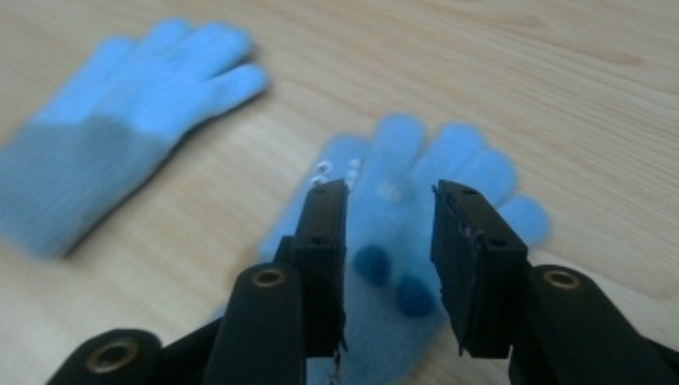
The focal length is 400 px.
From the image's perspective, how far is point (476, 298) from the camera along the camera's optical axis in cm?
7.5

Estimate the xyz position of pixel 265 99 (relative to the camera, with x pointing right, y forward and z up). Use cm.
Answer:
(-3.4, 18.8, 4.3)

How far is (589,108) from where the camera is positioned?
0.17 metres

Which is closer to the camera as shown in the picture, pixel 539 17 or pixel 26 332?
pixel 26 332

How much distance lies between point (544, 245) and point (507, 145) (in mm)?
45

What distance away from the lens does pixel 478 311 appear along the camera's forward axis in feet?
0.24

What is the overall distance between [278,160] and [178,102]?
0.05 meters

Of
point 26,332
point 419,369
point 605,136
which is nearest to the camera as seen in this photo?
point 419,369

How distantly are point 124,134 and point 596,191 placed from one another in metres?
0.19

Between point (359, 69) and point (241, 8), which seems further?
point (241, 8)

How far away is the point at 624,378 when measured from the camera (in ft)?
0.16

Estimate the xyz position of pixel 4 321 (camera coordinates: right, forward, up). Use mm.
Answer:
(-122, 148, -47)

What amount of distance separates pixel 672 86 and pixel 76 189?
0.843 feet

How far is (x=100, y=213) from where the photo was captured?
0.517ft

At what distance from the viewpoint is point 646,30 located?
0.638 ft

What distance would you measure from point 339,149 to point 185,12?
0.404ft

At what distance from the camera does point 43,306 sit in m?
0.15

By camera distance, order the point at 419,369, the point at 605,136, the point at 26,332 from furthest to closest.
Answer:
the point at 605,136 → the point at 26,332 → the point at 419,369

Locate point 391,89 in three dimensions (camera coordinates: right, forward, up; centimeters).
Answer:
(2.4, 18.6, 4.8)

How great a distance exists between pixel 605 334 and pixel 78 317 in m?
0.16

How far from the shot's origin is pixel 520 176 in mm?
162

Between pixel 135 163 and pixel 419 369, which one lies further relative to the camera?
pixel 135 163

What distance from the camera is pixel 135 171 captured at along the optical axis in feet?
0.53
